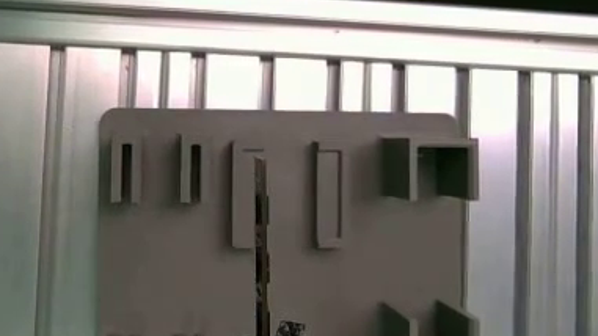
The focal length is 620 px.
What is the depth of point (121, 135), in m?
0.32
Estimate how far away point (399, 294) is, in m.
0.35
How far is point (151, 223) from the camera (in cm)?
34.2
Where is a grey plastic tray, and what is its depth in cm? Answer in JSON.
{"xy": [371, 190], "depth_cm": 35.6}
